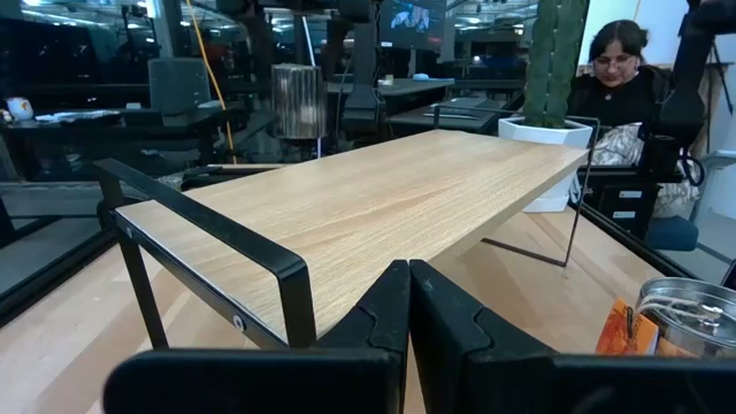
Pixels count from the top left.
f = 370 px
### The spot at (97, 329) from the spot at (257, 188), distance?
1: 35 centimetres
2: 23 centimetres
2

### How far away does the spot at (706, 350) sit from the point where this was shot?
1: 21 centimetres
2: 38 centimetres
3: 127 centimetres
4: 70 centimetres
1

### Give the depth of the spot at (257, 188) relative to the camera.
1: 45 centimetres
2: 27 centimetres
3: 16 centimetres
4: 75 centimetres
2

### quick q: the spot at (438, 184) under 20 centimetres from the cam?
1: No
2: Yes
1

